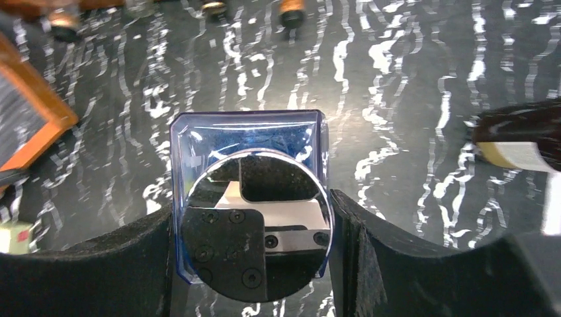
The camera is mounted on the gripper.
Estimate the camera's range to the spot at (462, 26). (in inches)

14.4 in.

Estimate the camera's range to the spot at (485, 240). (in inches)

15.0 in.

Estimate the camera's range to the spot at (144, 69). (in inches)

15.1 in.

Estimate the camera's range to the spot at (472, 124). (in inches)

14.7 in.

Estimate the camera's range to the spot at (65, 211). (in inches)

15.7 in.

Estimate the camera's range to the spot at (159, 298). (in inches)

3.6 in.

